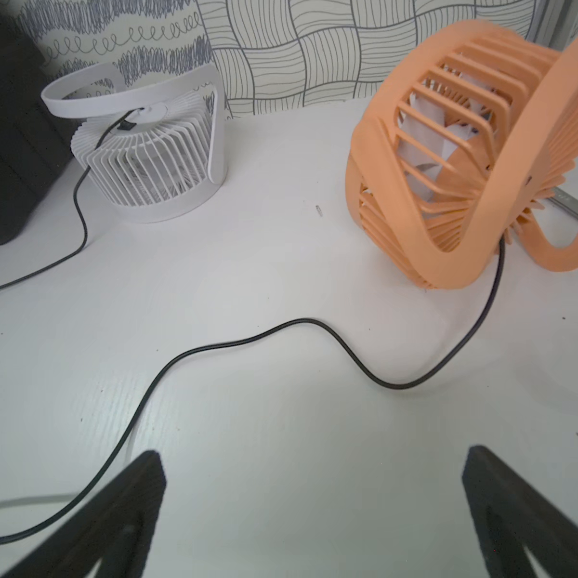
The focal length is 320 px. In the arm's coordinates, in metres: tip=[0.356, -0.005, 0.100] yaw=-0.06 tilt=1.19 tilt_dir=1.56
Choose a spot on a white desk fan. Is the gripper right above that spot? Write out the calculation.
White desk fan: pixel (156, 165)
Going straight down, the gripper lands at: (333, 518)
Error right in the picture ~ -0.147 m
Error up in the picture ~ 0.241 m
Picture right, in the arm's axes = (cos(yaw), sin(yaw)) = (cos(-0.06), sin(-0.06)) = (0.998, -0.060)
Picture up, in the arm's axes = (-sin(yaw), cos(yaw)) = (0.060, 0.998)
Move = error right * picture right + error up * picture up = -0.147 * (0.998, -0.060) + 0.241 * (0.060, 0.998) = (-0.132, 0.249) m
New position = tip + move = (0.356, -0.005) + (-0.132, 0.249) = (0.224, 0.244) m
Distance to move = sqrt((-0.132)**2 + 0.249**2) = 0.282 m
Lined up (within 0.02 m)? 0.282 >= 0.02, so no
